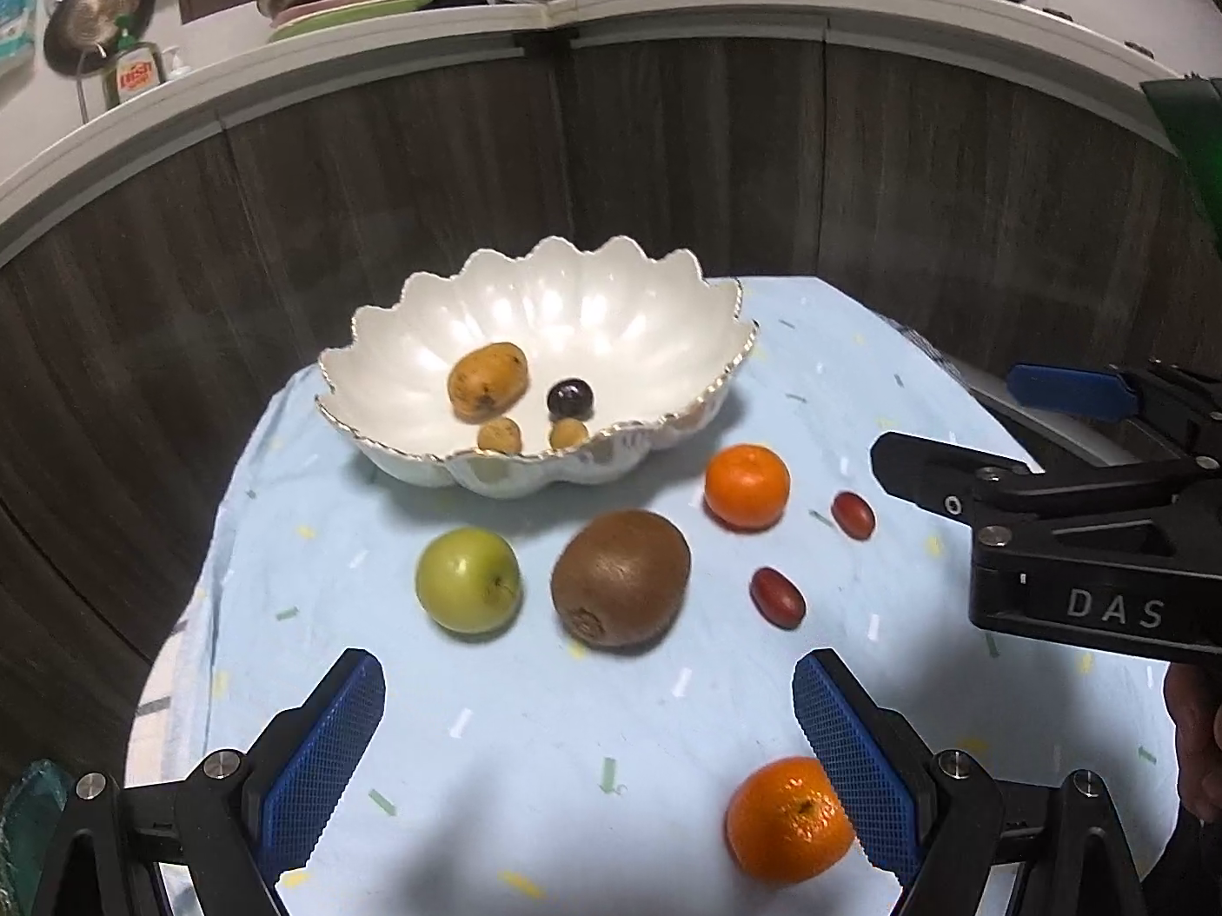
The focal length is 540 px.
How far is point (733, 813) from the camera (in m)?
0.158
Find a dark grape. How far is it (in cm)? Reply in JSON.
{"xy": [570, 398], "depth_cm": 32.5}
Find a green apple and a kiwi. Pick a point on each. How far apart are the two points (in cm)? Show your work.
Green apple: pixel (469, 580), depth: about 22.0 cm
Kiwi: pixel (620, 577), depth: about 20.7 cm
Gap in the image plane: about 6.2 cm
Depth gap = 22.0 - 20.7 = 1.3 cm
Distance = sqrt(gap in the image plane^2 + depth gap^2) = sqrt(6.2^2 + 1.3^2) = 6.3 cm
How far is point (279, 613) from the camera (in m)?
0.254
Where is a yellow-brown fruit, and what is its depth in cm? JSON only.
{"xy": [488, 379], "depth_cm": 32.9}
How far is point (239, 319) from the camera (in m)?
0.444
